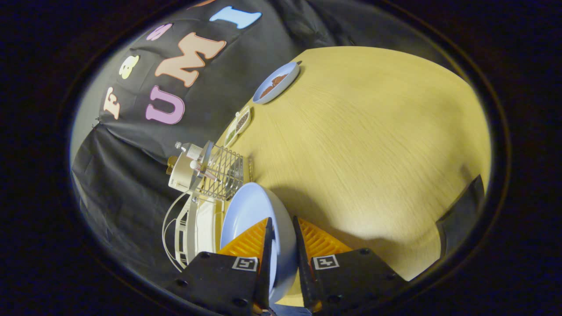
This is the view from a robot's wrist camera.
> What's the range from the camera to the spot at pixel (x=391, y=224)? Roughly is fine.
0.08 m.
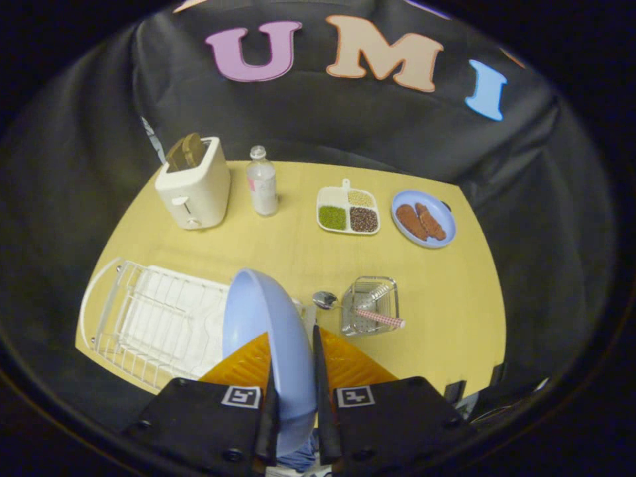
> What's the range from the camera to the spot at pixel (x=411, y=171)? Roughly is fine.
0.78 m.
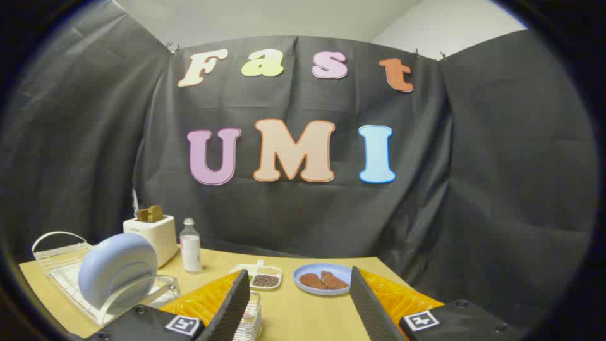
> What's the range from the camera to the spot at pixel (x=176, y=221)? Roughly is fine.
0.91 m.
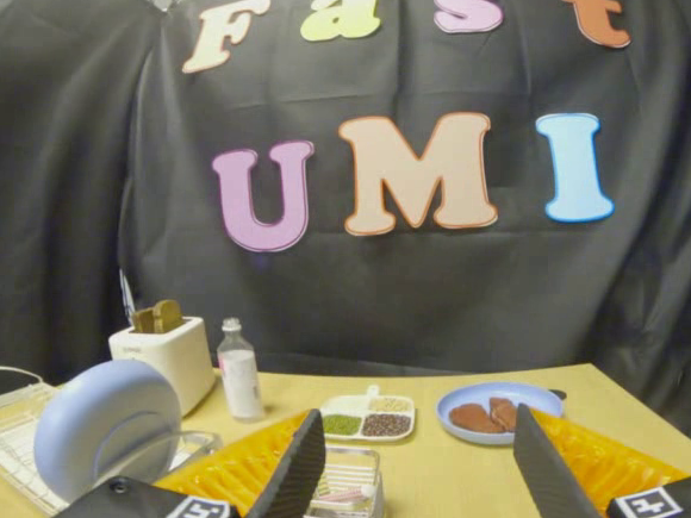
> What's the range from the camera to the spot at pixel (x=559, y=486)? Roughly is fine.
0.08 m.
